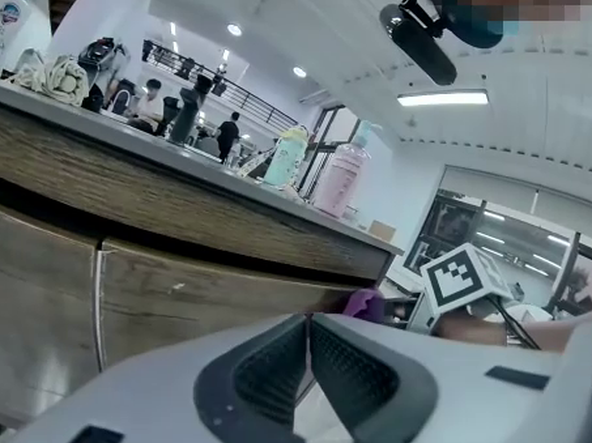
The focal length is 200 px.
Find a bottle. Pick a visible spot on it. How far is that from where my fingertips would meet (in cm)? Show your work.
Where the fingertips would meet: at (314, 308), depth: about 11.0 cm
Bottle: at (337, 186), depth: about 34.0 cm
Ahead = object depth - fingertip depth = 34.0 - 11.0 = 23.0 cm
Right of the fingertips: about 5.7 cm
Down from the fingertips: about -11.0 cm
Total distance = sqrt(ahead^2 + right^2 + down^2) = sqrt(23.0^2 + 5.7^2 + (-11.0)^2) = 26.1 cm
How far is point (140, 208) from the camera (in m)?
0.12
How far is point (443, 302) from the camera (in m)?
0.17
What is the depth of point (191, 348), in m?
0.07
